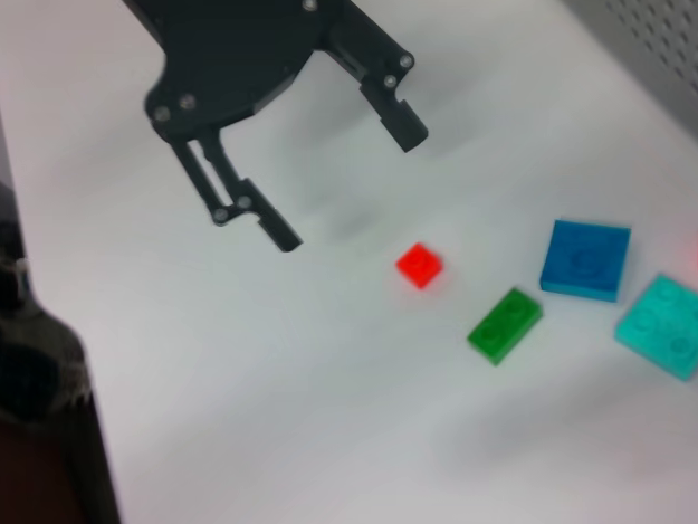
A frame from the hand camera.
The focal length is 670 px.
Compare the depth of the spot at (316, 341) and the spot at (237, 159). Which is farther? The spot at (237, 159).
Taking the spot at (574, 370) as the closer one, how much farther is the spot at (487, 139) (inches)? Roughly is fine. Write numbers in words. Three inches.
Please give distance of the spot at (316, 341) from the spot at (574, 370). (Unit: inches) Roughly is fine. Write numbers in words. Five inches.
